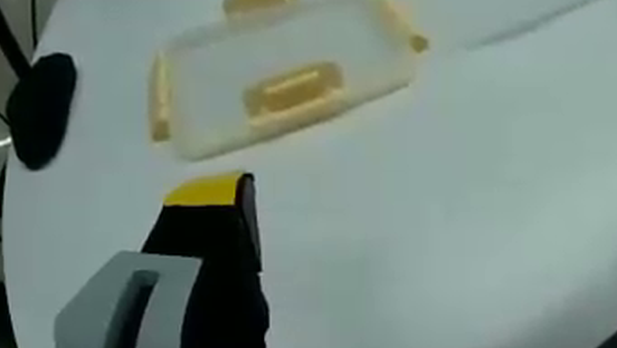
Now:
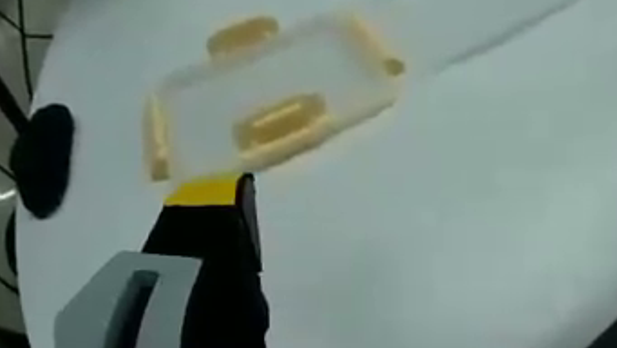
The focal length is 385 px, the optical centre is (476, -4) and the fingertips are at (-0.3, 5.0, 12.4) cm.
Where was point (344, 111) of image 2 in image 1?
[362, 86]
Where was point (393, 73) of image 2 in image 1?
[417, 49]
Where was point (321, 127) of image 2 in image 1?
[336, 101]
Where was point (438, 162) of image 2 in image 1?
[456, 146]
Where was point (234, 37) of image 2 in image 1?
out of view
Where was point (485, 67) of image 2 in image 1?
[511, 53]
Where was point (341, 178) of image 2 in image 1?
[353, 154]
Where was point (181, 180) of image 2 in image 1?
[183, 159]
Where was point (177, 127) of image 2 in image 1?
[184, 88]
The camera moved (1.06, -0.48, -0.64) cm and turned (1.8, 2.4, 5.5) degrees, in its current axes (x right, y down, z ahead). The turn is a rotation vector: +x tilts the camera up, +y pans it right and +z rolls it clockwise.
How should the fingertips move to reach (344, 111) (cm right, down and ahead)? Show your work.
Same point in image 1: (362, 86)
Lens distortion: too large to triangulate
Depth by eye ≈ 23.7 cm
Right of the camera ≈ -8.7 cm
Down from the camera ≈ 7.6 cm
From the fingertips = (right, down, depth) − fingertips = (-8.7, 7.6, 23.7) − (-0.3, 5.0, 12.4) = (-8.4, 2.6, 11.3) cm
Between the fingers? no
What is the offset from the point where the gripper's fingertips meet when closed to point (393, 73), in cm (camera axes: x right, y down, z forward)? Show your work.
Same point in image 1: (417, 49)
Lens distortion: too large to triangulate
Depth by eye ≈ 27.2 cm
Right of the camera ≈ -6.0 cm
Down from the camera ≈ 5.6 cm
From the fingertips = (right, down, depth) − fingertips = (-6.0, 5.6, 27.2) − (-0.3, 5.0, 12.4) = (-5.7, 0.6, 14.8) cm
Between the fingers? no
